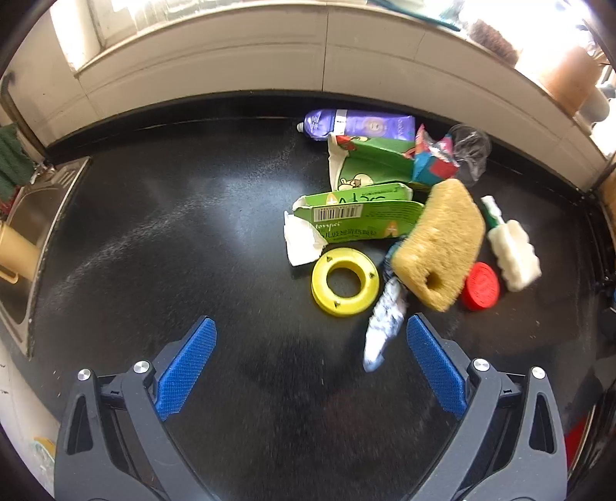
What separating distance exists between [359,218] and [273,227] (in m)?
0.084

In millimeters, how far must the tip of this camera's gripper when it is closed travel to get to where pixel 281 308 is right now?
76

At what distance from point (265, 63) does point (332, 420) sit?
1.319ft

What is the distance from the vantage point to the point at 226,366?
0.178 m

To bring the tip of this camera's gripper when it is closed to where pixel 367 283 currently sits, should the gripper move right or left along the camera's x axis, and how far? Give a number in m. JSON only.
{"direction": "right", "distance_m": 0.050}

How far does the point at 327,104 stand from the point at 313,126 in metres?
0.051

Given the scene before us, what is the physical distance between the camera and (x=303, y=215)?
20.7cm

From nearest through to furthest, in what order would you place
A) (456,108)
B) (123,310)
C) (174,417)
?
(174,417) < (123,310) < (456,108)

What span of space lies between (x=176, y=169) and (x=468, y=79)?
0.414 m

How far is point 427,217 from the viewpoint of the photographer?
0.548 feet

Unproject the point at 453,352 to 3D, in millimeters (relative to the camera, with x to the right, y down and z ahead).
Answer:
(58, 41, 76)

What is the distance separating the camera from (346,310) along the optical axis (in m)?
0.186

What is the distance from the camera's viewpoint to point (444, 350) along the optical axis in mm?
78

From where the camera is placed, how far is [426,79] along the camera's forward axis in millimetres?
224

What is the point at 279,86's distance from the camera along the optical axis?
272 millimetres

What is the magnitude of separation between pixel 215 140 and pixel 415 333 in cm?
32.1

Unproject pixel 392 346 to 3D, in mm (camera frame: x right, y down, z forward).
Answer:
(74, 85, 189)

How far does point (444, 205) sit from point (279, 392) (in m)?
0.202

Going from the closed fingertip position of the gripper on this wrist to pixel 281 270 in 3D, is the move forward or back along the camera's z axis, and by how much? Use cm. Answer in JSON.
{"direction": "forward", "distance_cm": 8.4}

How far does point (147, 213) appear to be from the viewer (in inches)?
9.33

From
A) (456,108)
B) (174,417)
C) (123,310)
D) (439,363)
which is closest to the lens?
(439,363)

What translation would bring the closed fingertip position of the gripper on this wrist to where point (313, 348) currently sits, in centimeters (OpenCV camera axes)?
(0.4, 4.8, 5.7)

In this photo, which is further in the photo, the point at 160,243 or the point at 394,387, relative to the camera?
the point at 160,243

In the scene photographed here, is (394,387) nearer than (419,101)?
Yes

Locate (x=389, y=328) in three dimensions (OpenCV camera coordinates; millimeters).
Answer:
(59, 57, 161)

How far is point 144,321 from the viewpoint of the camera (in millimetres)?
188

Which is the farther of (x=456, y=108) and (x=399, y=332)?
(x=456, y=108)
